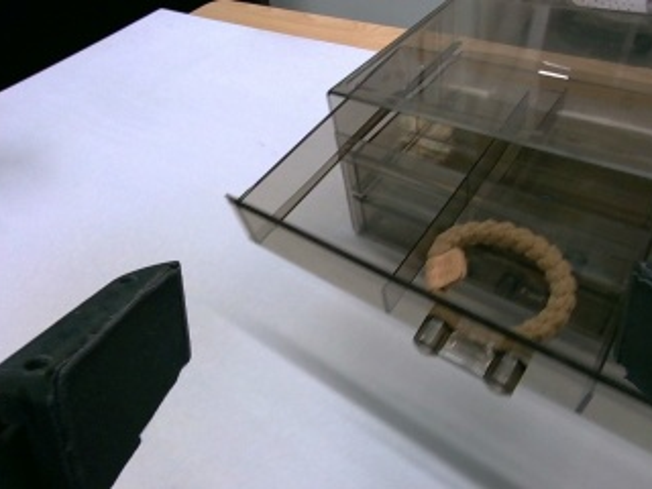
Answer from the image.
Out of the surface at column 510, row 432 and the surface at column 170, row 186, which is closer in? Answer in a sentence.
Of the surface at column 510, row 432 and the surface at column 170, row 186, the lower depth value goes to the surface at column 510, row 432.
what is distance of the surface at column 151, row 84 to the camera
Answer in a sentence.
The camera sees the surface at column 151, row 84 at a depth of 19.4 in.
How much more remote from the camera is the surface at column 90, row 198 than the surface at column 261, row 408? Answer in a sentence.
The front-to-back separation from the surface at column 261, row 408 back to the surface at column 90, row 198 is 5.8 in.
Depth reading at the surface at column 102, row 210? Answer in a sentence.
The camera is separated from the surface at column 102, row 210 by 14.1 in.
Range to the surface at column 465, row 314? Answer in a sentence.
In this image, the depth of the surface at column 465, row 314 is roughly 5.1 in.
